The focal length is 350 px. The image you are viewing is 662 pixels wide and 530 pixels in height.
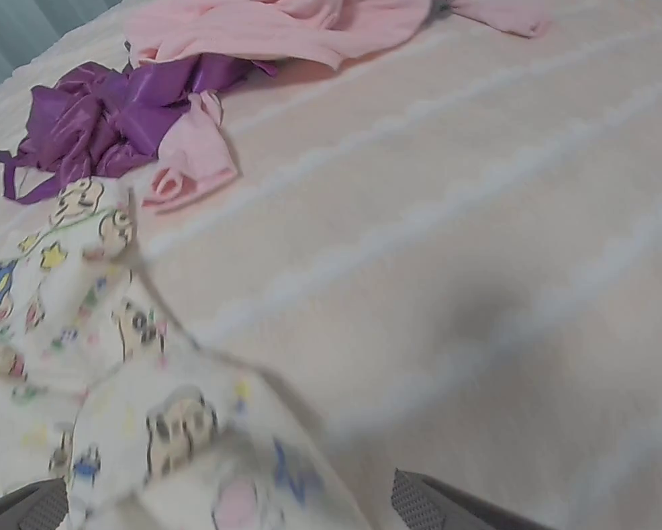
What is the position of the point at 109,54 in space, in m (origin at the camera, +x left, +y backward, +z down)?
(0.335, -0.455, -0.367)

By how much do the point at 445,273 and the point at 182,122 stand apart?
208 millimetres

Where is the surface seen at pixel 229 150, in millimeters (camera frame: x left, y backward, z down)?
(72, -253, -89)

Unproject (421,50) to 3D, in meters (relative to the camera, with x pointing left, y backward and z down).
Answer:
(-0.089, -0.298, -0.188)

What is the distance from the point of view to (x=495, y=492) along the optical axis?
12.5cm

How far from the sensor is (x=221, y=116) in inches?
10.97

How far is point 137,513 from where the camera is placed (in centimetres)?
11.3

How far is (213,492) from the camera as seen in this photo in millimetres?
126

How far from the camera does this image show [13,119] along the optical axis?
426mm

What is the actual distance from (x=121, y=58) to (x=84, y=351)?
47.9 centimetres

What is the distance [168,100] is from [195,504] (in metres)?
0.29

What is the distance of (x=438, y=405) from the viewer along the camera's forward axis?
147 mm

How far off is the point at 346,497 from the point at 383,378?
5.4 centimetres

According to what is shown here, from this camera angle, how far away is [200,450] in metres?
0.13

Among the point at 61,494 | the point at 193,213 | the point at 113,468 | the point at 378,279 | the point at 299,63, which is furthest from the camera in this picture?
the point at 299,63

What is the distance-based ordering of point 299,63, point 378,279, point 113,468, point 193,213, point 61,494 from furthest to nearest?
point 299,63, point 193,213, point 378,279, point 113,468, point 61,494

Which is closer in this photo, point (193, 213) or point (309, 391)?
point (309, 391)

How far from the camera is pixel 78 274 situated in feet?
0.54

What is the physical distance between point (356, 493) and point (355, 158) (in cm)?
19.0

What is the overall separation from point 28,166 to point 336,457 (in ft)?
1.40

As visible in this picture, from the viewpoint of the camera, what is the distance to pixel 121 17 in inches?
23.18
